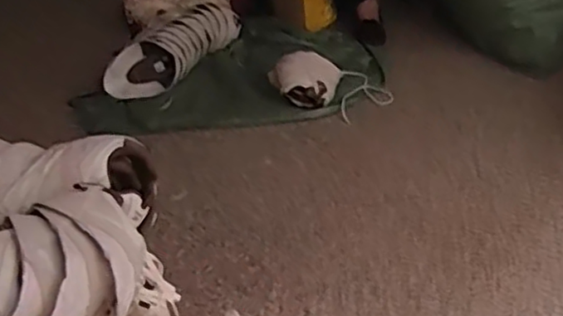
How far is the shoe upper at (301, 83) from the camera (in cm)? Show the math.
Edge pixels: (278, 59), (333, 98)
True size ≈ 16.9 cm
Size in pixels = sqrt((333 - 278)^2 + (98 - 59)^2) = 67 px
Focal length ≈ 650 px
Depth = focal length * true size / size in pixels = 650 * 16.9 / 67 = 164.0 cm
